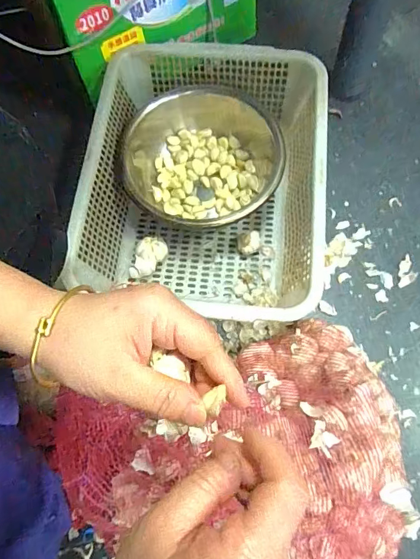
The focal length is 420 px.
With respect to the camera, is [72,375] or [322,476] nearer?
[72,375]

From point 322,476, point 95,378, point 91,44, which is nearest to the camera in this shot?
point 95,378

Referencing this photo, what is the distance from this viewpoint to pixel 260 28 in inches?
40.72

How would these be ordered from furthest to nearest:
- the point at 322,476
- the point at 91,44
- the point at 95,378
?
the point at 91,44
the point at 322,476
the point at 95,378

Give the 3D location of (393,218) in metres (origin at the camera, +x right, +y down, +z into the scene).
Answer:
(0.330, -0.109, 0.752)

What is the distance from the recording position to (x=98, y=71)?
0.744 metres

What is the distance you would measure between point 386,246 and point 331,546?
1.554 ft

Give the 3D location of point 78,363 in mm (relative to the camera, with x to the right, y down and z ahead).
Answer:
(-74, 47, 236)

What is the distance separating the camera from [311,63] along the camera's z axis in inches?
28.27

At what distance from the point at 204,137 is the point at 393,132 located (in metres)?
0.370

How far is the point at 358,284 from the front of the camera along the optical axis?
71.3 centimetres

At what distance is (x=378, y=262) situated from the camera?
0.720 metres

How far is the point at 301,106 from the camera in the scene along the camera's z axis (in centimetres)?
76.3

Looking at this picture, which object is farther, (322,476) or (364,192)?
(364,192)

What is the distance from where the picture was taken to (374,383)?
55.7cm

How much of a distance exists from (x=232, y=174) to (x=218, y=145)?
6.4 centimetres

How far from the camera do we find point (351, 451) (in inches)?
19.39

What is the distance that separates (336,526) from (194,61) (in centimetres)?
73.7

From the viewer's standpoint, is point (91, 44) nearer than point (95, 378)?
No

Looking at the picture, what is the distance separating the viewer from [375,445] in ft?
1.623

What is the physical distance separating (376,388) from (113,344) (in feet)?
1.429

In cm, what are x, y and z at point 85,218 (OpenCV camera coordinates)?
(-19.3, -9.4, 64.6)

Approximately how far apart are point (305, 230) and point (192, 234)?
7.92 inches
